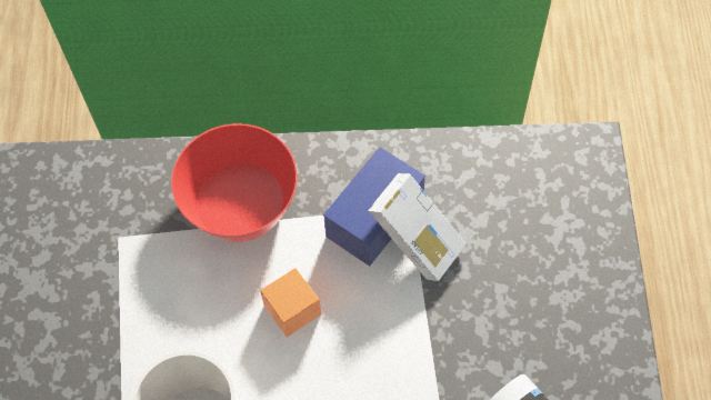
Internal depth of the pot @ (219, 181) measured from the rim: 0.045 metres
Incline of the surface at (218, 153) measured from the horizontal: 71°
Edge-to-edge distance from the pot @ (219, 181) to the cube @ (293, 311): 0.043 metres
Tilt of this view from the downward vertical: 26°
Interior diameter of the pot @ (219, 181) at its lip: 0.107 metres
